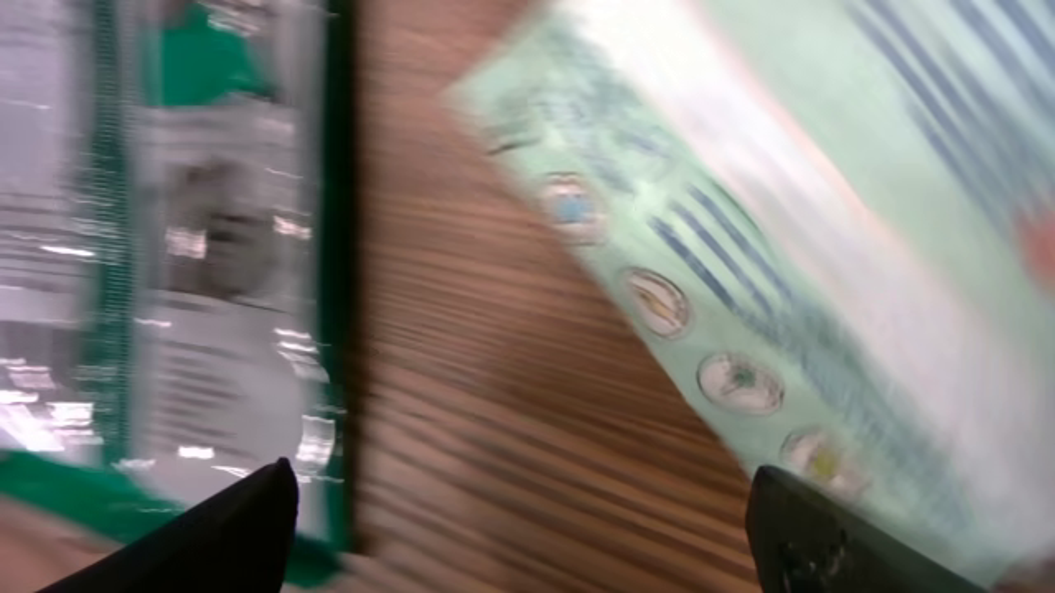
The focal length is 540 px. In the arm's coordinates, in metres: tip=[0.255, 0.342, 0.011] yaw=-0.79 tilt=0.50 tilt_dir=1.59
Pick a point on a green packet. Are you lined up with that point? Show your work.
Green packet: at (859, 373)
Where the gripper would land: (560, 447)
Error right in the image ≈ 0.054 m
Error up in the image ≈ 0.022 m
Image right, in the arm's axes = (cos(yaw), sin(yaw)) = (cos(-0.79), sin(-0.79)) = (0.704, -0.710)
Image up, in the arm's axes = (-sin(yaw), cos(yaw)) = (0.710, 0.704)
Move = error right × image right + error up × image up = 0.054 × (0.704, -0.710) + 0.022 × (0.710, 0.704) = (0.054, -0.023) m
Target = tip + move = (0.255, 0.342) + (0.054, -0.023) = (0.309, 0.319) m
Distance to move = √(0.054² + (-0.023)²) = 0.059 m
Lined up (within 0.02 m)? 0.059 ≥ 0.02, so no
